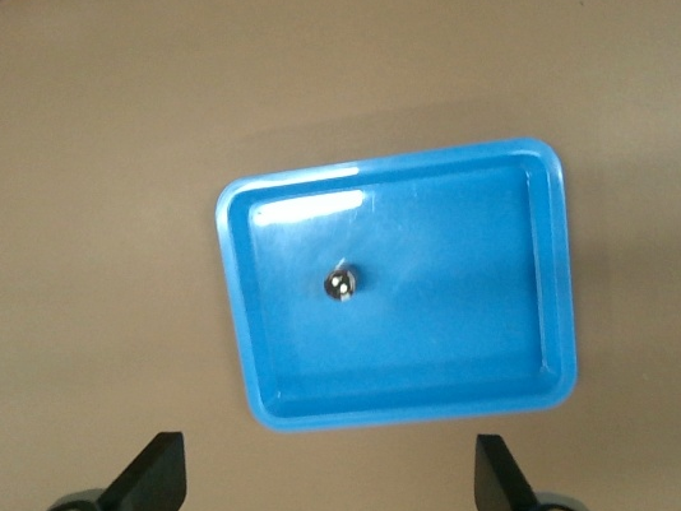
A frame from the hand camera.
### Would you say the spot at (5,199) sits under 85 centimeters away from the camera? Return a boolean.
True

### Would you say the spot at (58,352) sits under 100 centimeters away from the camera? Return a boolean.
True

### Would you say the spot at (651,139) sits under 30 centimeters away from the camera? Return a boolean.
False

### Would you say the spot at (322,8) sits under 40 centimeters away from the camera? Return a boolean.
False

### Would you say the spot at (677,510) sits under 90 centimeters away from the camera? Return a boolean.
True

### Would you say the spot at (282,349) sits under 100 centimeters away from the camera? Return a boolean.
True

